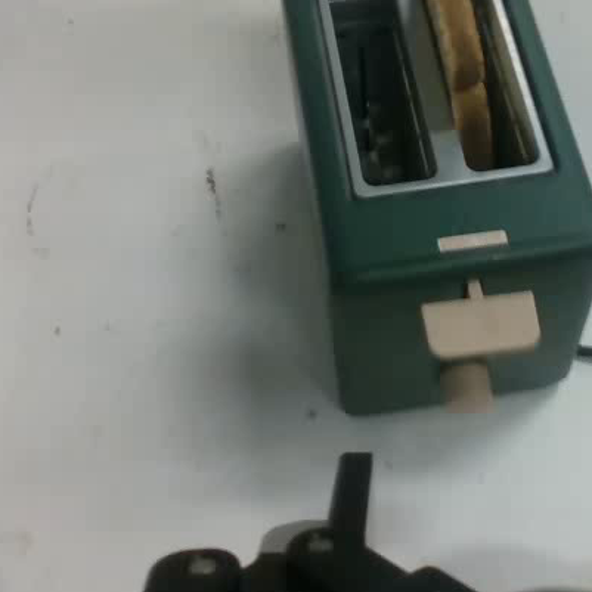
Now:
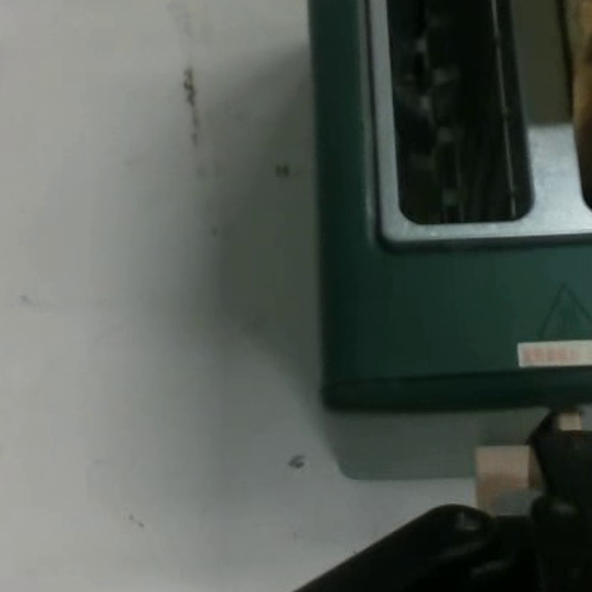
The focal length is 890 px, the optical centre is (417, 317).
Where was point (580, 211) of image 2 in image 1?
[465, 170]
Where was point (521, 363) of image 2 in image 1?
[441, 249]
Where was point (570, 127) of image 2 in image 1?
[454, 130]
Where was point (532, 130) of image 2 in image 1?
[433, 134]
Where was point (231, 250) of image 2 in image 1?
[249, 281]
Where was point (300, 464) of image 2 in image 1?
[313, 415]
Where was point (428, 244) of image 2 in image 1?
[381, 195]
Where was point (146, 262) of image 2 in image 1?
[191, 294]
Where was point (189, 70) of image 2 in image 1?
[210, 170]
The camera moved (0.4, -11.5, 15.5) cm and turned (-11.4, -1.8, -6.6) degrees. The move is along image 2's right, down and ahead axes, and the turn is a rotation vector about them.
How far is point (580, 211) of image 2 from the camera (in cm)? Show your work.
Same point in image 1: (465, 170)
Lens distortion: small
Corrected for the turn = (465, 170) rotated by (11.4, 1.8, 6.6) degrees = (525, -12)
Shift in y = -12 − 211 = -223 px
Pixels from centre = -12 − 317 = -329 px
Depth = (focal length × move down − pixels from centre × move ahead) / shift = (890 × (-11.5) − (-329) × 15.5) / (-223) = (-10235 − (-5099.5)) / (-223) = -5135.5 / (-223) = 23.0 cm
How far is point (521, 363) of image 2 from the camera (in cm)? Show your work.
Same point in image 1: (441, 249)
Lens distortion: small
Corrected for the turn = (441, 249) rotated by (11.4, 1.8, 6.6) degrees = (489, 71)
Shift in y = 71 − 363 = -292 px
Pixels from centre = 71 − 317 = -246 px
Depth = (focal length × move down − pixels from centre × move ahead) / shift = (890 × (-11.5) − (-246) × 15.5) / (-292) = (-10235 − (-3813)) / (-292) = -6422 / (-292) = 22.0 cm
